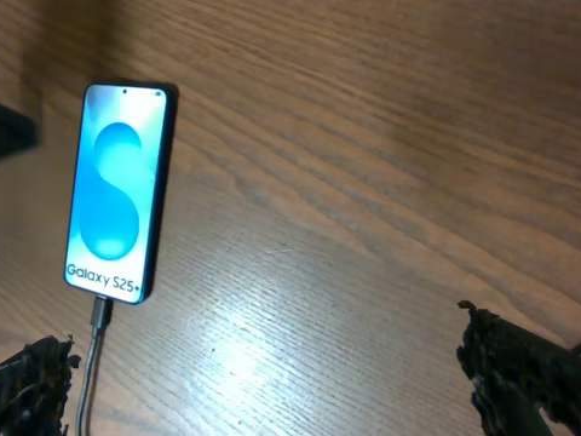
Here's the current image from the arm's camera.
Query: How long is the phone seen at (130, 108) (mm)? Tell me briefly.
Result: It comes to about 157 mm.
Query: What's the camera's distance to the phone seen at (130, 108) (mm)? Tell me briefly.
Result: The depth is 282 mm.
